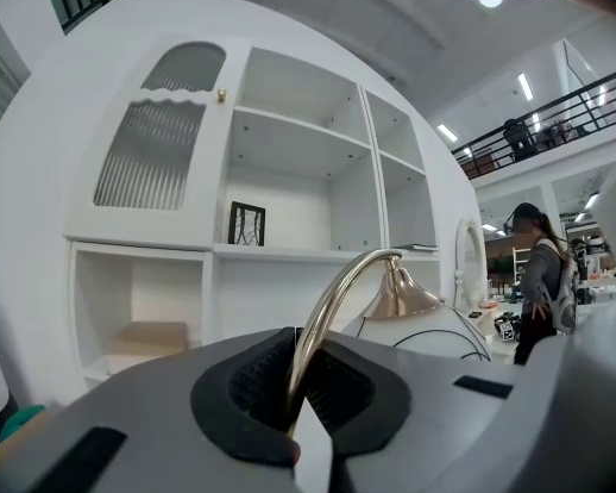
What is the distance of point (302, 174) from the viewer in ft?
2.103

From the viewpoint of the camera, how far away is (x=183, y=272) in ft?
1.511

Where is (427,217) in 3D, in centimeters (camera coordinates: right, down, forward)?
(45.1, -10.6, 61.1)

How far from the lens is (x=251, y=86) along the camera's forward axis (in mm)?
522

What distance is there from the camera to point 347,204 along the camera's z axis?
59.7 centimetres

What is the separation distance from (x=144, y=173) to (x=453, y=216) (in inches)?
69.95

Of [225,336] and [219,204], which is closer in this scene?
[219,204]

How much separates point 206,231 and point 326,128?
74.1 cm

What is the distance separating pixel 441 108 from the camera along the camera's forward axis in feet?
12.542

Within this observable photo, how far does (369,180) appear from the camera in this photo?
19.81 inches

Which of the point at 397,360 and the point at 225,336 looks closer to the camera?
the point at 397,360

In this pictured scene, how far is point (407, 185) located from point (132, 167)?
0.880m

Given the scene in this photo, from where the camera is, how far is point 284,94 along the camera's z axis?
578mm

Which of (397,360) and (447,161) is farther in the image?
(447,161)

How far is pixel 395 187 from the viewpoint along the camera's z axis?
28.57 inches

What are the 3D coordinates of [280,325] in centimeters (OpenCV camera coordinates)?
(-9.1, 26.6, 57.0)

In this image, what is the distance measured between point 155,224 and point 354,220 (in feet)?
1.700
